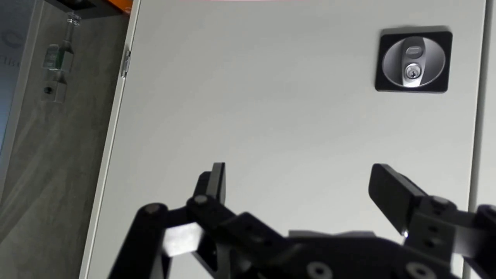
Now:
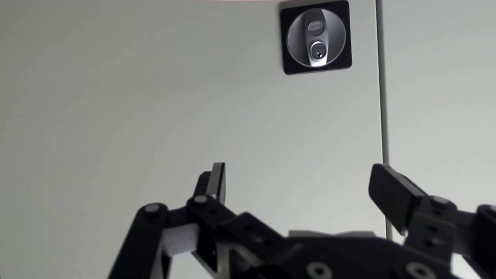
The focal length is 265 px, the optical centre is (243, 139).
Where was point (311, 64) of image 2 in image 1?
[404, 84]
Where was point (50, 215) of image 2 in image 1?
[150, 175]
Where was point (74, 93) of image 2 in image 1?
[194, 83]
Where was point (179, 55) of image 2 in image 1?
[282, 64]
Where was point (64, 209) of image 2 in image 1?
[161, 172]
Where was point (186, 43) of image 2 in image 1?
[290, 55]
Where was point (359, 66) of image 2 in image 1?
[455, 91]
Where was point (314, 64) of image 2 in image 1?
[407, 84]
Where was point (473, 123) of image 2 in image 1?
out of view
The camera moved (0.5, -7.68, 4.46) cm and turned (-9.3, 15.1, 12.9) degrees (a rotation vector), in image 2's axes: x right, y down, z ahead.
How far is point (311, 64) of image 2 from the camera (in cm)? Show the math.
In image 1: (404, 84)
Lens distortion: small
Without the rotation = (404, 84) rotated by (9.3, -15.1, -12.9) degrees = (307, 20)
Parallax in y = 20 - 64 = -44 px
Pixels from centre = 20 - 139 = -119 px
Depth = (focal length * move down - pixels from centre * move ahead) / parallax = (265 * (-7.68) - (-119) * 4.46) / (-44) = (-2035.2 - (-530.74)) / (-44) = -1504.46 / (-44) = 34.2 cm
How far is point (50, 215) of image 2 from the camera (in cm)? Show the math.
In image 1: (150, 175)
Lens distortion: small
Without the rotation = (150, 175) rotated by (9.3, -15.1, -12.9) degrees = (72, 165)
Parallax in y = 165 - 215 = -50 px
Pixels from centre = 165 - 139 = 26 px
Depth = (focal length * move down - pixels from centre * move ahead) / parallax = (265 * (-7.68) - 26 * 4.46) / (-50) = (-2035.2 - 115.96) / (-50) = -2151.16 / (-50) = 43.0 cm
